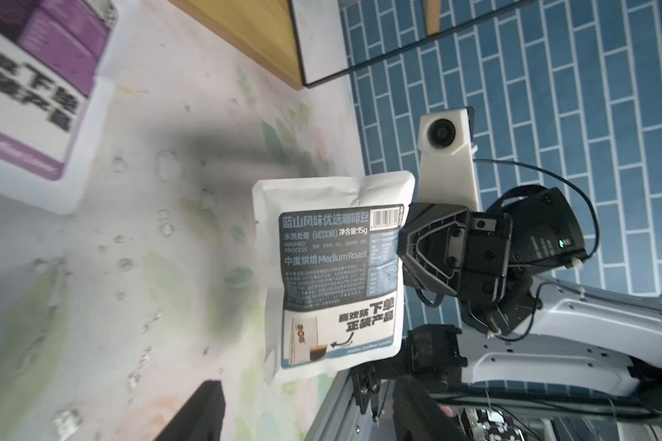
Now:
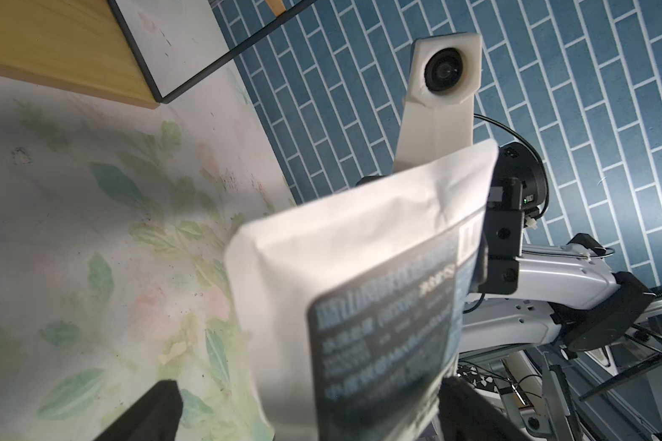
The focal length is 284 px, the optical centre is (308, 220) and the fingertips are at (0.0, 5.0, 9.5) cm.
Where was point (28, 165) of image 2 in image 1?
[236, 112]
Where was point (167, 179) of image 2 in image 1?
[297, 149]
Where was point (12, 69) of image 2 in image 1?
[240, 42]
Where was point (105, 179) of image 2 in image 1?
[268, 137]
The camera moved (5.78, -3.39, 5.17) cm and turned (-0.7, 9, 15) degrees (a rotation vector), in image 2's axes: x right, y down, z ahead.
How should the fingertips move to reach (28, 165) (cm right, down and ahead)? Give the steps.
In image 1: (236, 112)
Lens distortion: small
Corrected for the turn = (236, 112) rotated by (0.7, -9, -15) degrees = (158, 131)
Shift in x = 158 − 28 = 130 px
Pixels from centre = 158 − 308 = -150 px
Depth = (focal length × move right − pixels from centre × move ahead) ÷ shift = (284 × 5.78 − (-150) × 5.17) ÷ 130 = (1641.52 − (-775.5)) ÷ 130 = 2417.02 ÷ 130 = 18.6 cm
Right of the camera = (x − centre x) × depth ÷ focal length = (28 − 308) × 18.6 ÷ 284 = -18.3 cm
Down from the camera = (y − centre y) × depth ÷ focal length = (165 − 220) × 18.6 ÷ 284 = -3.6 cm
From the fingertips = (right, down, depth) − fingertips = (-18.3, -3.6, 18.6) − (0.0, 5.0, 9.5) = (-18.3, -8.6, 9.1) cm
Between the fingers? no
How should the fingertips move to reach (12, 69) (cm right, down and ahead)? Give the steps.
In image 1: (240, 42)
Lens distortion: small
Corrected for the turn = (240, 42) rotated by (0.7, -9, -15) degrees = (142, 57)
Shift in x = 142 − 12 = 130 px
Pixels from centre = 142 − 308 = -166 px
Depth = (focal length × move right − pixels from centre × move ahead) ÷ shift = (284 × 5.78 − (-166) × 5.17) ÷ 130 = (1641.52 − (-858.22)) ÷ 130 = 2499.74 ÷ 130 = 19.2 cm
Right of the camera ≈ -20.0 cm
Down from the camera ≈ -9.7 cm
From the fingertips = (right, down, depth) − fingertips = (-20.0, -9.7, 19.2) − (0.0, 5.0, 9.5) = (-20.0, -14.7, 9.7) cm
Between the fingers? no
